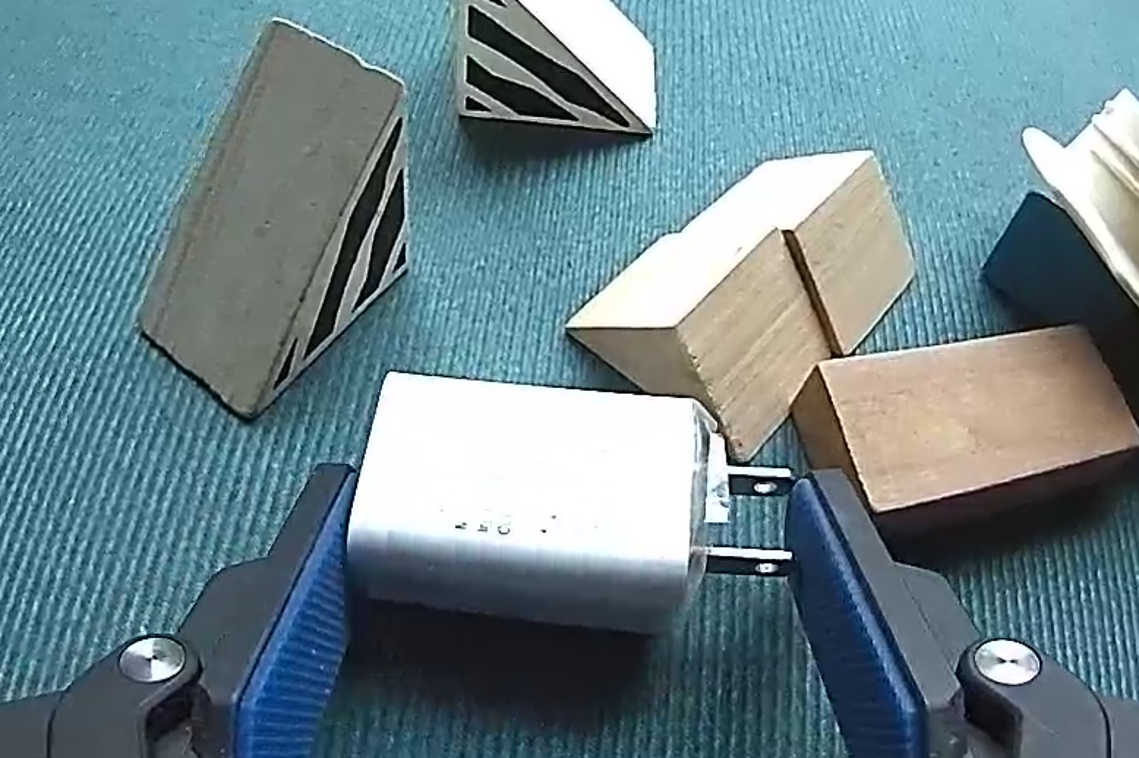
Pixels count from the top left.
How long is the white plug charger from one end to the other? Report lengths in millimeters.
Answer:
47 millimetres
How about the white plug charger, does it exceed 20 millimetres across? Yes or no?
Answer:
yes
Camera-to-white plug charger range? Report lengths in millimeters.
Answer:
106 millimetres
